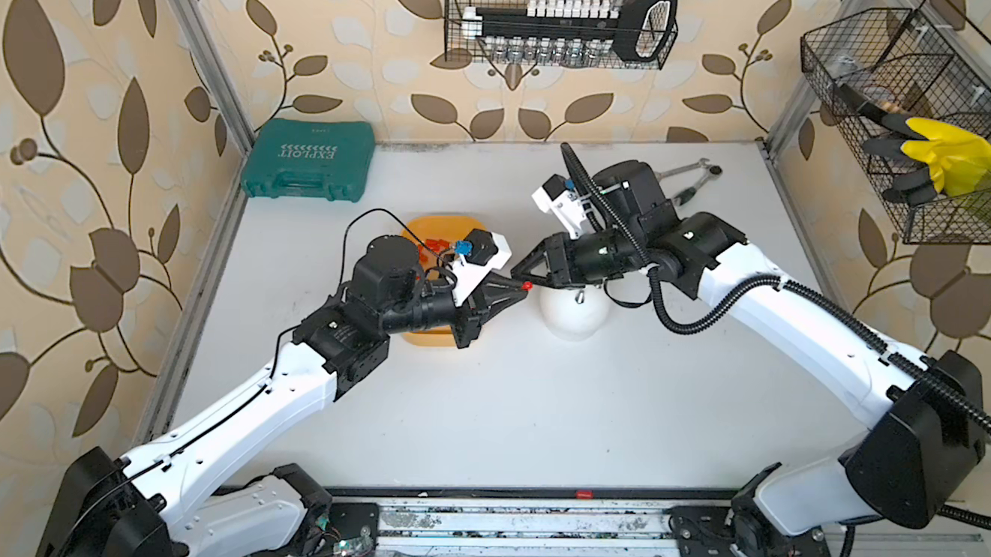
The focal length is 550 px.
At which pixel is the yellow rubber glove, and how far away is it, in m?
(958, 161), 0.699 m
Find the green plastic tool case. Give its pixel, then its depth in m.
(334, 160), 1.134 m
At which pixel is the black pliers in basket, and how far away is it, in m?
(912, 190), 0.652 m
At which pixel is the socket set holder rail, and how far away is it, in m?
(641, 23), 0.850 m
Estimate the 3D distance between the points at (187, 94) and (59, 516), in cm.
80.1
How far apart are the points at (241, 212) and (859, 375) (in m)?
1.045
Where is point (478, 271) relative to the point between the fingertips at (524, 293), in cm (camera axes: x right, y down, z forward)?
-5.8, -4.0, -8.9
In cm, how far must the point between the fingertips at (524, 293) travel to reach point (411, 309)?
15.8
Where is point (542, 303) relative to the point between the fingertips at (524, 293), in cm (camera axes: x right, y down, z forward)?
4.7, 5.3, 20.8
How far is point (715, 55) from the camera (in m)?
1.097
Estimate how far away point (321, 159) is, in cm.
113.4
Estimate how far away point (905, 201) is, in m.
0.649
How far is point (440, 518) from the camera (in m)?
0.768
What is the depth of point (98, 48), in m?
0.797
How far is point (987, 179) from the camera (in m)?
0.676
